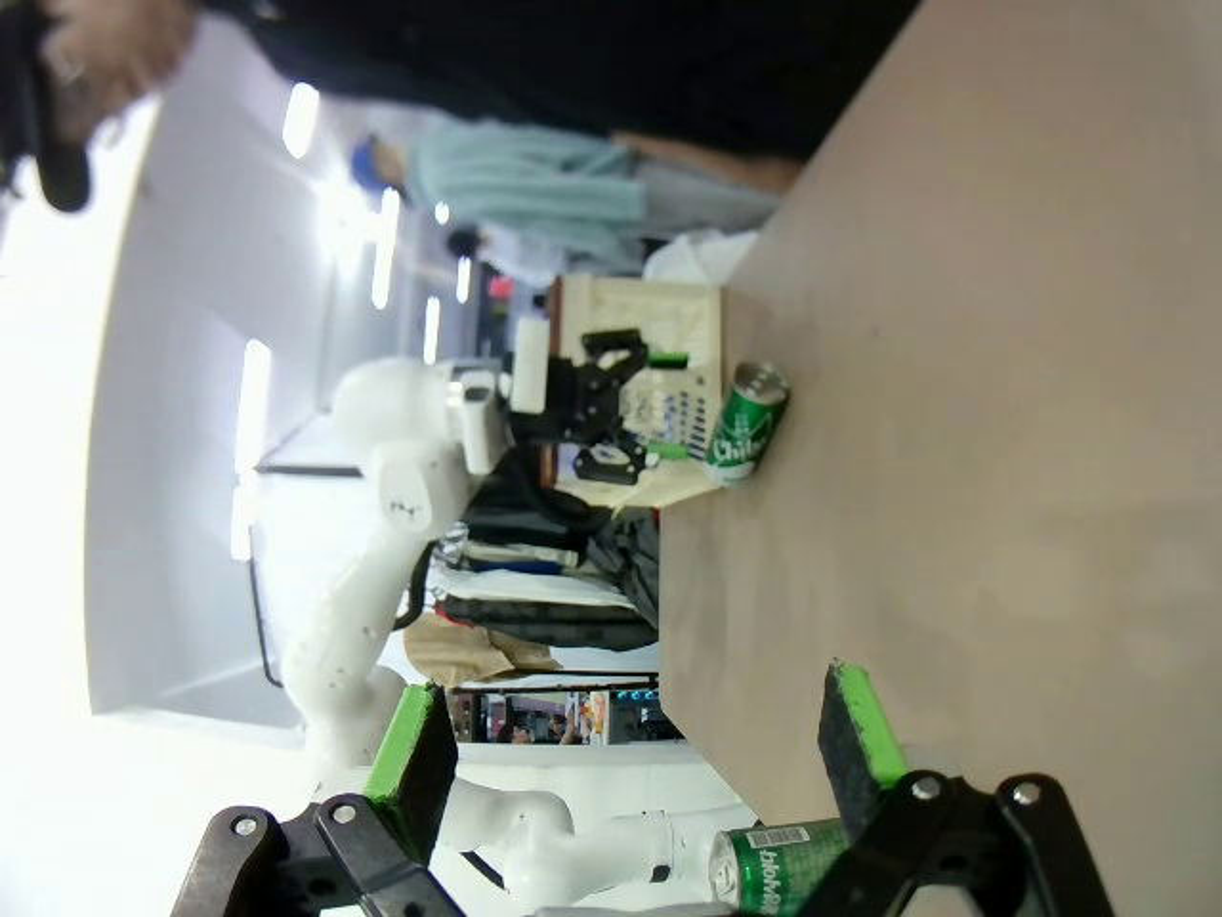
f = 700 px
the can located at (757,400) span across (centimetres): 5.5
